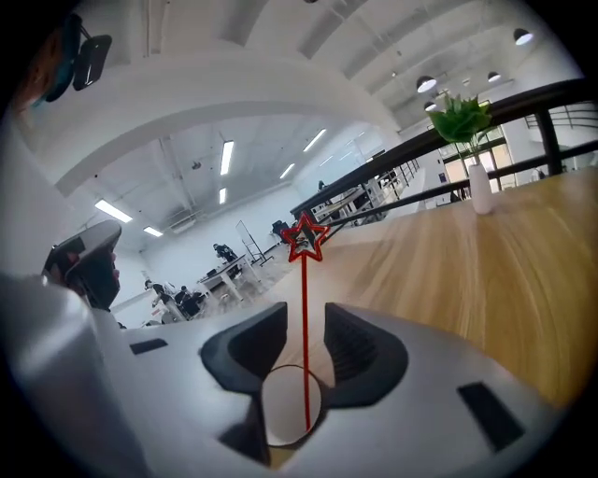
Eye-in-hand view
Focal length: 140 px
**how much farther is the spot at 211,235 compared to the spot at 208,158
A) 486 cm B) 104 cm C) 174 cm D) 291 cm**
C

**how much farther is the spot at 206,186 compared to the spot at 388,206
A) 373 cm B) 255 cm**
A

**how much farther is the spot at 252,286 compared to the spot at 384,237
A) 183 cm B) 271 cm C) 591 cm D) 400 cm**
B

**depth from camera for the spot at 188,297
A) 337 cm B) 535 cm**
A

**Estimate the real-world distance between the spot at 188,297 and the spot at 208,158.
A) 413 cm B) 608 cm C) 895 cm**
A

